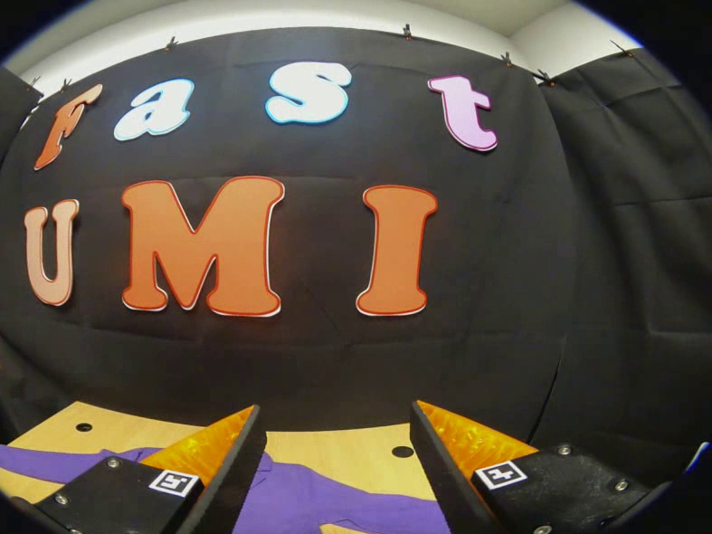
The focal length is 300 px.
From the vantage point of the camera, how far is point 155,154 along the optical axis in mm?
478

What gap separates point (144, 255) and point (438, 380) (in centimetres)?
76.8

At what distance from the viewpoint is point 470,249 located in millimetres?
642

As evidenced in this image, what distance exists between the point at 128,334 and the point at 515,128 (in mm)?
1158

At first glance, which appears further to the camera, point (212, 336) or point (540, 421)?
point (540, 421)

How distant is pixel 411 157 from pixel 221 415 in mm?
832

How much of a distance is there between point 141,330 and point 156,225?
0.27 m

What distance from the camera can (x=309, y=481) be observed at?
16.54 inches

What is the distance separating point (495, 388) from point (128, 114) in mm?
1311

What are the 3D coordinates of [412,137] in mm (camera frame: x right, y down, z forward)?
(134, -332, 588)

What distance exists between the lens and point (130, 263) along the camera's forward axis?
1.557 ft

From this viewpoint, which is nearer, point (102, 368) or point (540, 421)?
point (102, 368)

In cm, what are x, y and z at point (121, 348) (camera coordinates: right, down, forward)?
(-55.0, 21.1, 49.3)

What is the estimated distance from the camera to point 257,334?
1.837 feet

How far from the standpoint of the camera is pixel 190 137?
494 mm

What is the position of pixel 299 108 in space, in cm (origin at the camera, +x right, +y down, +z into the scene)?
(-11.3, -39.7, 53.8)

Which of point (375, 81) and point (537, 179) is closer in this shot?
point (375, 81)

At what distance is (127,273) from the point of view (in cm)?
47.7

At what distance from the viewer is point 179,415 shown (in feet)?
1.83

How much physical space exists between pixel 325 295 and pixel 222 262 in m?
0.22

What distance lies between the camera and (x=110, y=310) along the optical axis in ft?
1.56
